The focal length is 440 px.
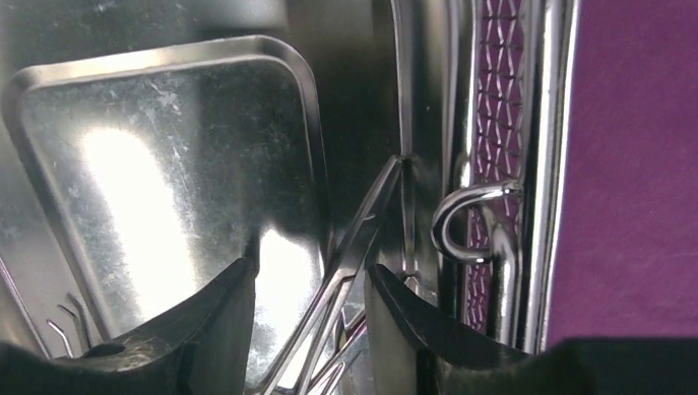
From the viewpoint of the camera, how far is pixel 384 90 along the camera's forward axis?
13.3 cm

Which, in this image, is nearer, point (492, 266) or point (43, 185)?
point (492, 266)

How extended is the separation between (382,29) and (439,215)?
6.4cm

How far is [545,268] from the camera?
8.5 centimetres

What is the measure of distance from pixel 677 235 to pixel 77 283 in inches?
8.61

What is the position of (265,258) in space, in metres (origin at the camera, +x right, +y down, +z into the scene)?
(-0.030, 0.022, 0.153)

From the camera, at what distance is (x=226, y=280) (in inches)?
4.67

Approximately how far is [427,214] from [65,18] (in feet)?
0.399

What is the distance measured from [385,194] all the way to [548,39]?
8.3 centimetres

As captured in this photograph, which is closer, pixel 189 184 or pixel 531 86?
pixel 531 86

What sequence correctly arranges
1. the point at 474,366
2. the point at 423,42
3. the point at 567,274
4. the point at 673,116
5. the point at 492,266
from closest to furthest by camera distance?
the point at 474,366 → the point at 492,266 → the point at 423,42 → the point at 673,116 → the point at 567,274

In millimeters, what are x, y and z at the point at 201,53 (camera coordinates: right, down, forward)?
(-43, -41, 126)

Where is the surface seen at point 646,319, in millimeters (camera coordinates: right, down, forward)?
(119, 49, 182)

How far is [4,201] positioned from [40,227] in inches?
0.53

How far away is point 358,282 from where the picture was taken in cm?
15.9

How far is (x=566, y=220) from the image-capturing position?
0.161m

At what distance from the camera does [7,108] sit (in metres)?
0.126

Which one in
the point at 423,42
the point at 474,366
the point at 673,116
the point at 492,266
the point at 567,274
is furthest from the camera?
the point at 567,274

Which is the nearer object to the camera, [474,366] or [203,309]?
[474,366]

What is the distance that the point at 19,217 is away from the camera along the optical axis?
0.139 metres

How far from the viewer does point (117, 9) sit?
0.393 ft

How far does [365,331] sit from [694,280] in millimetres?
127

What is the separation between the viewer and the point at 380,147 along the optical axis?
14.1 centimetres
